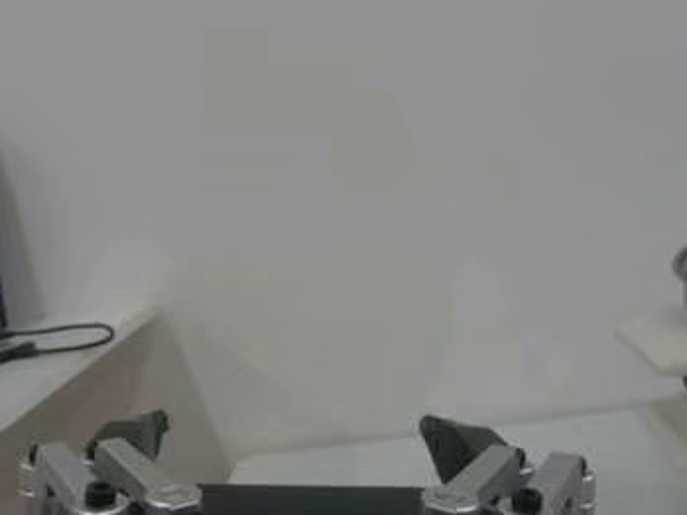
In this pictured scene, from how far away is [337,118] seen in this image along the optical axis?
0.706 m

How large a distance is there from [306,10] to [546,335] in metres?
0.432

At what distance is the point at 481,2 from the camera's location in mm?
678

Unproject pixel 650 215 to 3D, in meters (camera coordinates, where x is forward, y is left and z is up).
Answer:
(0.696, -0.310, 0.043)

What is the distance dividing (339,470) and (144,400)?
25.7cm

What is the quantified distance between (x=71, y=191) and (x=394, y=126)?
0.383 meters

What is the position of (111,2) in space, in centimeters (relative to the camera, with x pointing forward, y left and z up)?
(70.7, 26.2, 28.7)

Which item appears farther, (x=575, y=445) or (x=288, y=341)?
(x=288, y=341)

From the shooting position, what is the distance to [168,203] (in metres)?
0.733

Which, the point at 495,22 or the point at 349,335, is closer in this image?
the point at 495,22

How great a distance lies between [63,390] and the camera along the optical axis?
0.780 meters

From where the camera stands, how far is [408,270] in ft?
2.372

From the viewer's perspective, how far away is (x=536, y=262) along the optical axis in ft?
2.334

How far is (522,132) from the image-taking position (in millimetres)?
694

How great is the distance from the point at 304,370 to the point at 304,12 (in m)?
0.396

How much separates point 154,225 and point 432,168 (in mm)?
320

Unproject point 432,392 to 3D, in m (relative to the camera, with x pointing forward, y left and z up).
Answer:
(0.741, -0.097, -0.151)

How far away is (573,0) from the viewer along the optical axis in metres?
0.672

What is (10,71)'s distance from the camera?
0.726 m

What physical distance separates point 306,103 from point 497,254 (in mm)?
262
